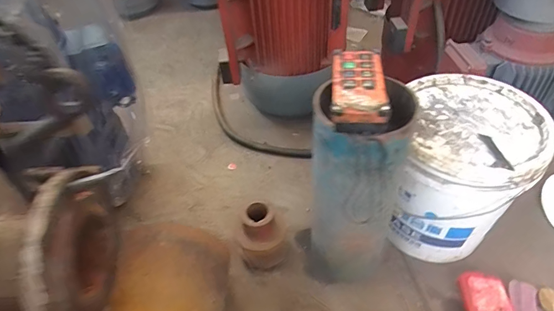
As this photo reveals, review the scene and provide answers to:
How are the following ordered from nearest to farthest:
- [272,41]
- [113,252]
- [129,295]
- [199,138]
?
1. [113,252]
2. [129,295]
3. [272,41]
4. [199,138]

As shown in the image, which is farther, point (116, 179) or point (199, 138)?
point (199, 138)

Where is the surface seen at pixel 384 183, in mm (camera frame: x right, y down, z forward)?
(168, 44, 575)

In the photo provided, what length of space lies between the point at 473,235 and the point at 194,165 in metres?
0.732

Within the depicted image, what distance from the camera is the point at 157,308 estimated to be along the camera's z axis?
590mm

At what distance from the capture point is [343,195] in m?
0.597

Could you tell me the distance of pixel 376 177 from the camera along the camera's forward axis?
55.7 centimetres

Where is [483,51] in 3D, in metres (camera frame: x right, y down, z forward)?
(0.473, -0.239, 0.844)

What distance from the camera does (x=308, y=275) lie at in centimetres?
81.2

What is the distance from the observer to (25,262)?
0.347 m

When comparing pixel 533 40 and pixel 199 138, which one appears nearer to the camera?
pixel 533 40

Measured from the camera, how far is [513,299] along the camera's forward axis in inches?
29.03

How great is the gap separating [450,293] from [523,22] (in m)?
0.598

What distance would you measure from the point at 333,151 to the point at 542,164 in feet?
1.137

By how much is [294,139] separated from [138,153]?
45.3cm

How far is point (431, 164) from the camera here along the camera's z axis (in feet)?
2.003

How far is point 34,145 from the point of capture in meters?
0.752

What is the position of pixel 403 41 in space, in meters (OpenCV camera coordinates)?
(0.359, -0.324, 1.045)

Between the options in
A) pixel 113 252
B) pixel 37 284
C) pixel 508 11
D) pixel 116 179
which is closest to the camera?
pixel 37 284

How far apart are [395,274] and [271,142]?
0.519 m

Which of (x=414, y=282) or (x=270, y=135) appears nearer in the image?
(x=414, y=282)

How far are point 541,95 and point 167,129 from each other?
1.021m

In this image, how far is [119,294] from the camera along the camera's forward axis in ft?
1.965
